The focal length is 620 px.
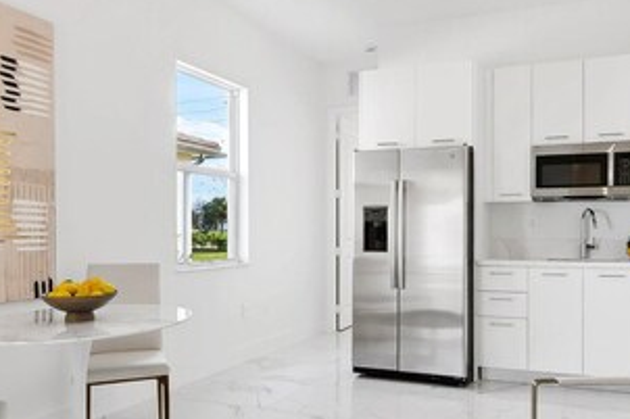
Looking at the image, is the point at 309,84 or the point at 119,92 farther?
the point at 309,84

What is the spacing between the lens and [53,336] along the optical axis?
2.42 m

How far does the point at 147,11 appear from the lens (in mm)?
4440

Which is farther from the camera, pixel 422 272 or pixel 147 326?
pixel 422 272

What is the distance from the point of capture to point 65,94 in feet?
12.5

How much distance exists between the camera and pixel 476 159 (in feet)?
15.8

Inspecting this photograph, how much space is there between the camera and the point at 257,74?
226 inches

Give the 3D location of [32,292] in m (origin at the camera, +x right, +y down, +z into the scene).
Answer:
(-1.48, 0.45, 3.53)

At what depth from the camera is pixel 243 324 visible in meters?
5.41

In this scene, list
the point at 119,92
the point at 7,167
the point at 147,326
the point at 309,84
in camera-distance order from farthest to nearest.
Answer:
1. the point at 309,84
2. the point at 119,92
3. the point at 7,167
4. the point at 147,326

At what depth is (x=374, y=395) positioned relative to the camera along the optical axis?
14.2 ft

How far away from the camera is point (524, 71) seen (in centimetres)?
477

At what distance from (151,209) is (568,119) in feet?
10.2

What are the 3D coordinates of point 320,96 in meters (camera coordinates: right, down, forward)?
(0.09, -1.21, 6.81)

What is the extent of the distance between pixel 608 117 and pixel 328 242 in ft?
10.9

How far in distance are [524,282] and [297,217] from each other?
2618 mm

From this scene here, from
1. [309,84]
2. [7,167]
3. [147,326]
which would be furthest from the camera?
[309,84]

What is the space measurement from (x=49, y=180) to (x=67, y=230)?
31 centimetres

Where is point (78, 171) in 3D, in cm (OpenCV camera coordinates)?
(-136, -21, 389)

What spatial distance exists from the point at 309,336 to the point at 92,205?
3148 mm

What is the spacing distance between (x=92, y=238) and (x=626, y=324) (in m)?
3.54

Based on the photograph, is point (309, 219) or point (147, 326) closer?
point (147, 326)

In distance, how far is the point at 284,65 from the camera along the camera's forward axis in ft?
20.3
